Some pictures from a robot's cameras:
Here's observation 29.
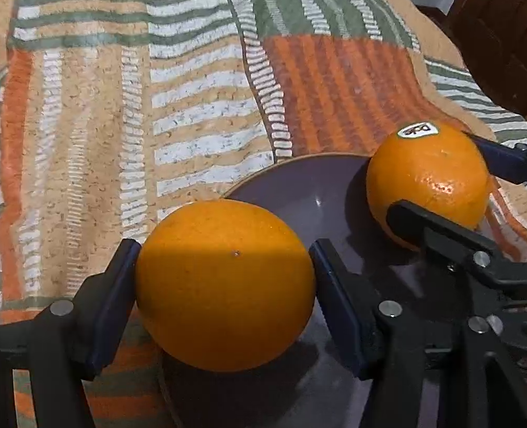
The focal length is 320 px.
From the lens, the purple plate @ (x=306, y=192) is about 17.5 cm away.
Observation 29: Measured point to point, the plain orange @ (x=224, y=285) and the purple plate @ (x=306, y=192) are 9.6 cm apart.
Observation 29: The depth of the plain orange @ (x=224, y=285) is 9.1 cm.
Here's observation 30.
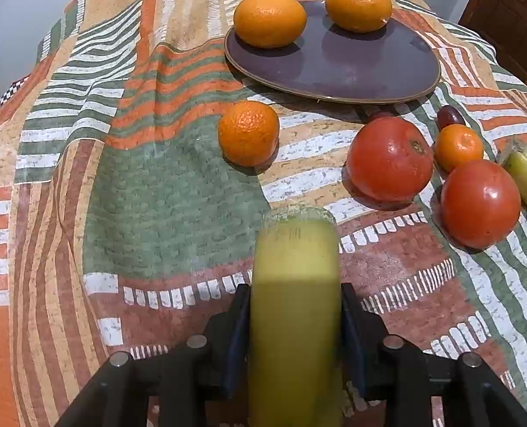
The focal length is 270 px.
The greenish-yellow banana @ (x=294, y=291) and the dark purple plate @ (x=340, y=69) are 18.2 cm apart.
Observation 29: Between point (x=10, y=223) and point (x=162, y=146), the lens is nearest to point (x=10, y=223).
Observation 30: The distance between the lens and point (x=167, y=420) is 4.6 cm.
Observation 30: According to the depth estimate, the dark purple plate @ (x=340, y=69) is 18.9 cm from the camera.
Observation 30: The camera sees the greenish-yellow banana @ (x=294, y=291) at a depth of 9.2 cm.
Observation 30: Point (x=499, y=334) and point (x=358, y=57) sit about 23.6 cm from each other.
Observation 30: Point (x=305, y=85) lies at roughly 17.4 cm from the camera.
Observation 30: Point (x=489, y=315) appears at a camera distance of 9.6 cm.
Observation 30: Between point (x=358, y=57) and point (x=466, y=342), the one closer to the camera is point (x=466, y=342).
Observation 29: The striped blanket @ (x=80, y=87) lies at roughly 18.7 cm from the camera.
